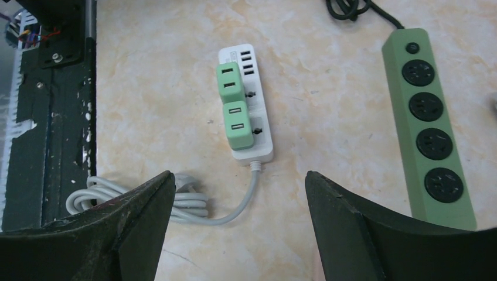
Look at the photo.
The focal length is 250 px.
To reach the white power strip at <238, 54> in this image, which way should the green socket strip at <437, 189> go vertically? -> Up.
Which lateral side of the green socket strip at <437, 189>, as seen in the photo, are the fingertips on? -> Left.
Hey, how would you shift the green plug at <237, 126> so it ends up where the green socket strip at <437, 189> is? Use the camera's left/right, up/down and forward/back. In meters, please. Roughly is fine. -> Right by 0.21 m; down by 0.07 m; forward by 0.00 m.
